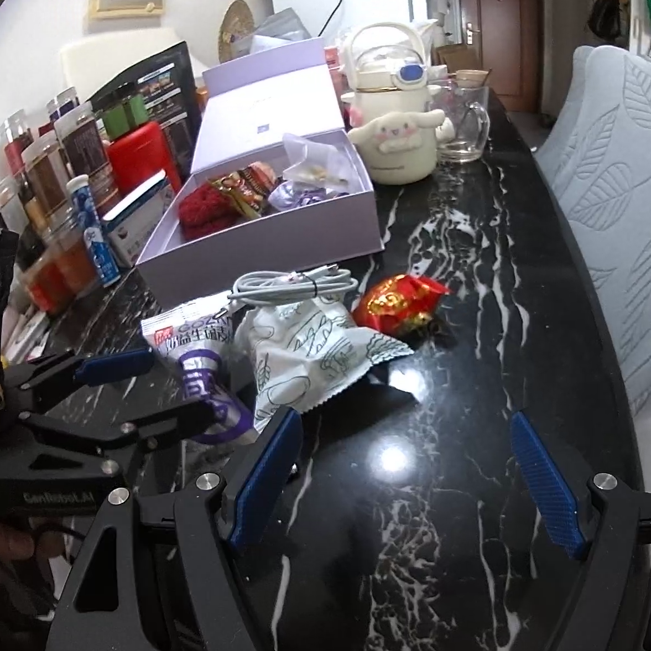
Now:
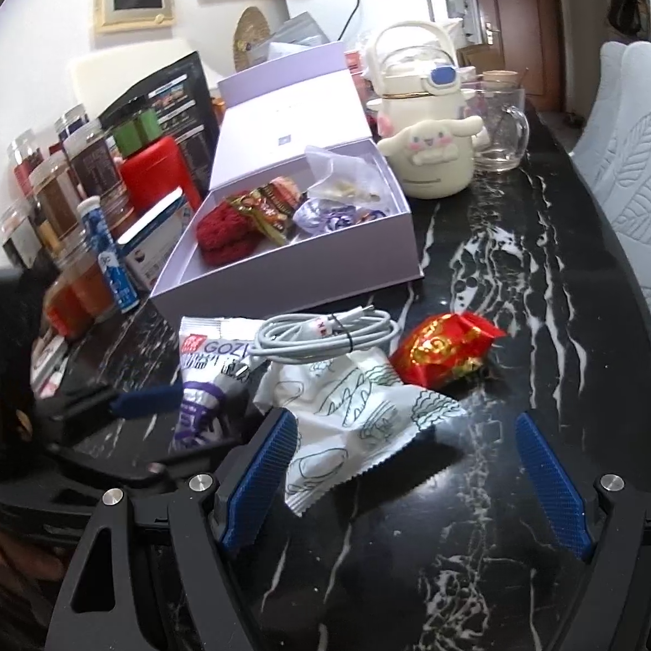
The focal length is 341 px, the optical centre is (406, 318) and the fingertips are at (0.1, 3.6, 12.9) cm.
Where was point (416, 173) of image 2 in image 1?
[382, 160]
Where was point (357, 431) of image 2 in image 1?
[318, 361]
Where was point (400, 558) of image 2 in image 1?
[356, 489]
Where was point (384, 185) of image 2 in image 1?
[353, 170]
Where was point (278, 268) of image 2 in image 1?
[253, 240]
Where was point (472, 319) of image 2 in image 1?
[424, 280]
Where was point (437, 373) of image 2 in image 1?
[391, 324]
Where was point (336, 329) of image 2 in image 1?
[304, 280]
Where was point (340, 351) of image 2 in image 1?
[306, 295]
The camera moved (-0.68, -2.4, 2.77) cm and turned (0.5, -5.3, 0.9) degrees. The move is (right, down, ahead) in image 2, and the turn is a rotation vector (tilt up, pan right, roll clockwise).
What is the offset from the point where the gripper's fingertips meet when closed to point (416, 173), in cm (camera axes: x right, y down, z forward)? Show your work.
In image 1: (382, 160)
Lens distortion: small
Corrected for the turn = (382, 160) rotated by (-0.5, 5.3, -0.9) degrees = (411, 164)
Shift in y = 164 − 173 = -9 px, too small to triangulate
Depth by eye ≈ 31.5 cm
Right of the camera ≈ 0.9 cm
Down from the camera ≈ -14.3 cm
From the fingertips = (right, down, depth) − fingertips = (0.9, -14.3, 31.5) − (0.1, 3.6, 12.9) = (0.8, -17.9, 18.6) cm
Between the fingers? no
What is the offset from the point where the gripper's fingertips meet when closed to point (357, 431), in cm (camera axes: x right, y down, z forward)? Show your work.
In image 1: (318, 361)
Lens distortion: small
Corrected for the turn = (318, 361) rotated by (-0.5, 5.3, -0.9) degrees = (352, 364)
Shift in y = 364 − 431 = -67 px
Pixels from centre = 364 − 318 = 46 px
Depth = (focal length × move down − pixels from centre × move ahead) ÷ shift = (341 × (-2.4) − 46 × 2.77) ÷ (-67) = (-818.4 − 127.42) ÷ (-67) = -945.82 ÷ (-67) = 14.1 cm
Right of the camera ≈ -2.1 cm
Down from the camera ≈ 4.9 cm
From the fingertips = (right, down, depth) − fingertips = (-2.1, 4.9, 14.1) − (0.1, 3.6, 12.9) = (-2.2, 1.3, 1.2) cm
Between the fingers? maybe
